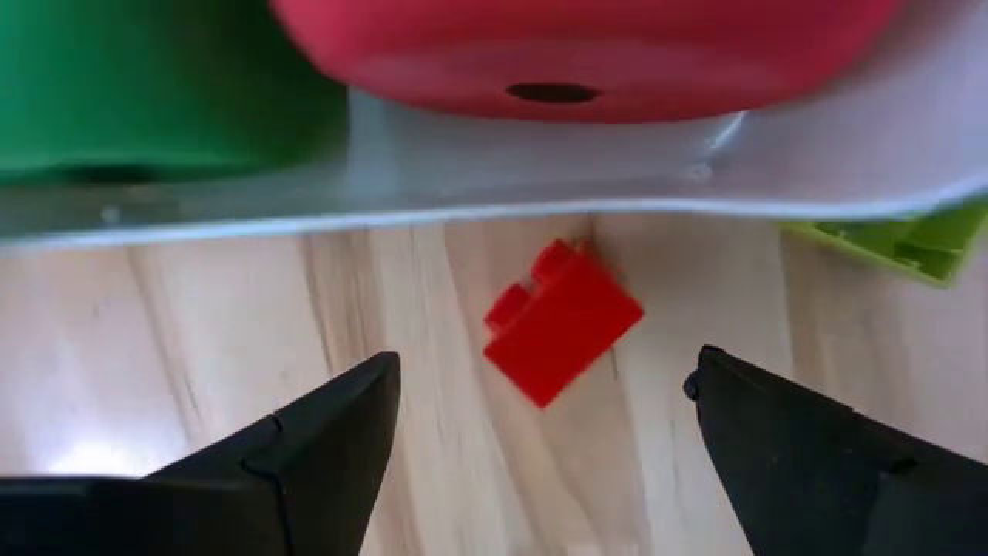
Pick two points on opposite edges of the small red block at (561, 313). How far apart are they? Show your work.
Actual size ≈ 3.4 cm
Edges: (500, 371), (609, 268)
Size in pixels = √((609 − 500)² + (371 − 268)²) = 150 px
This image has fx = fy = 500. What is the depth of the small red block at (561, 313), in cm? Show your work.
Distance from the camera = focal length × actual size / size in pixels = 500 × 3.4 / 150 = 11.3 cm
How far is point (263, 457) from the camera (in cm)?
6.2
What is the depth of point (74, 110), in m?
0.068
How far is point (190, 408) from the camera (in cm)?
16.3
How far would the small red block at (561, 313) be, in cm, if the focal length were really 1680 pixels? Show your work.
Distance from the camera = focal length × actual size / size in pixels = 1680 × 3.4 / 150 = 38.1 cm
